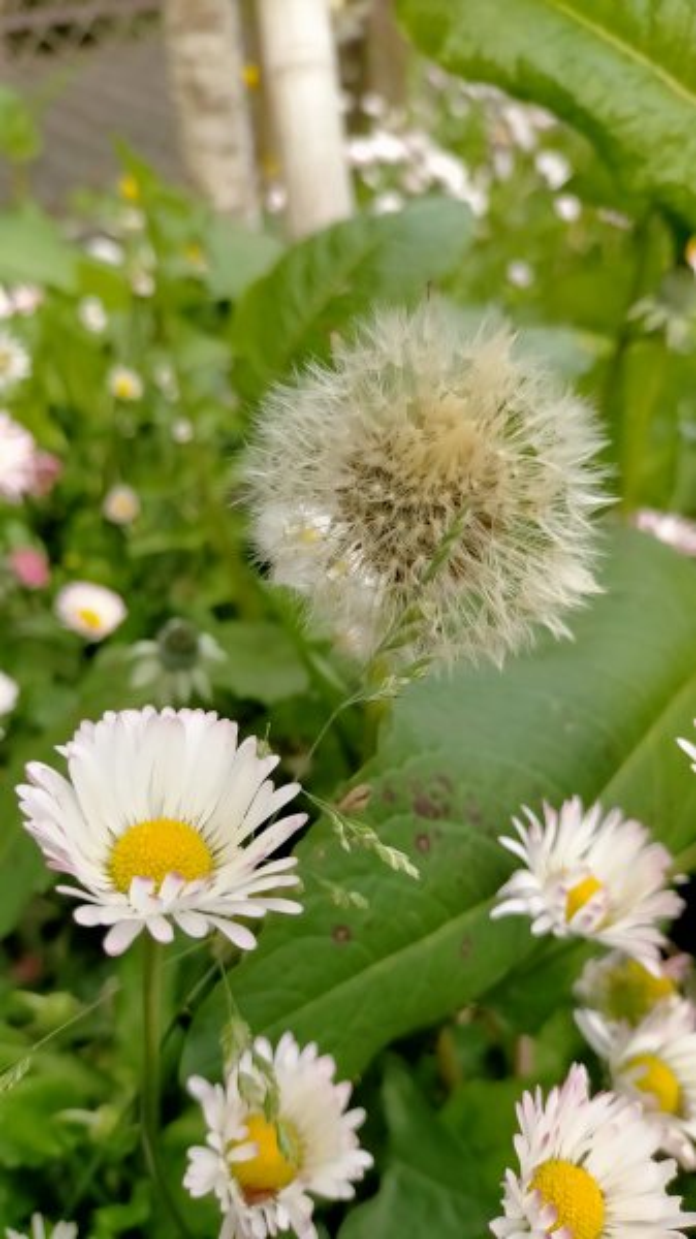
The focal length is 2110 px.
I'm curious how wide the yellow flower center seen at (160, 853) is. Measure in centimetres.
1.0 centimetres
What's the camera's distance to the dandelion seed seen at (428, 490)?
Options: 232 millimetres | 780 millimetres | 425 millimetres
232 millimetres
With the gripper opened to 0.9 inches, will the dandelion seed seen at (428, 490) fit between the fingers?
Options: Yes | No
No
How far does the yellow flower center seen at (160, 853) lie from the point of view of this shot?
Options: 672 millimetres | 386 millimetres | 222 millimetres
222 millimetres
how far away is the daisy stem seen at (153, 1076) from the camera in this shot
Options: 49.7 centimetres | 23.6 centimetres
23.6 centimetres
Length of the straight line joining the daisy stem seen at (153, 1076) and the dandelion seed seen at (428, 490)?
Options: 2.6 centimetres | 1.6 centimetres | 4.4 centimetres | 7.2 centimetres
7.2 centimetres
